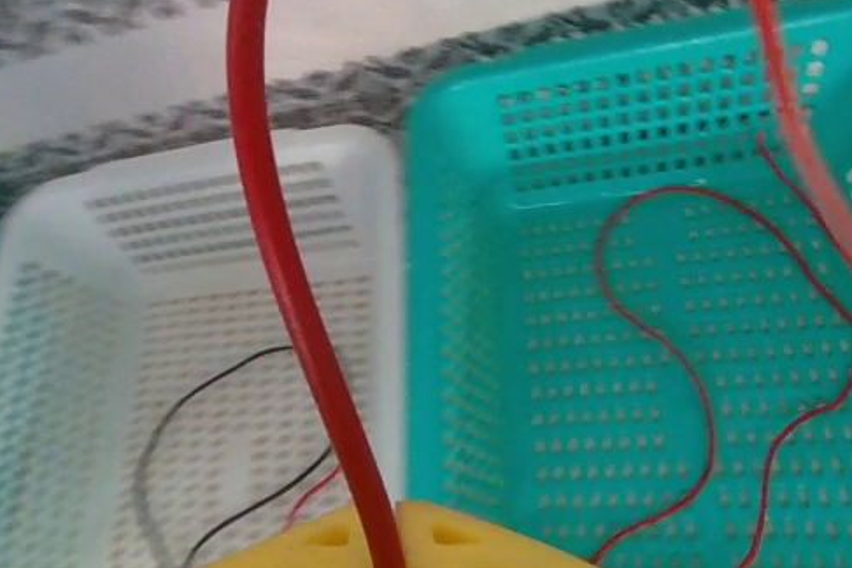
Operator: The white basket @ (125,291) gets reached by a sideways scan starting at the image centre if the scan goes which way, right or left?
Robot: Left.
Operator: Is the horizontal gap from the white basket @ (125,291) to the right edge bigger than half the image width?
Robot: Yes.
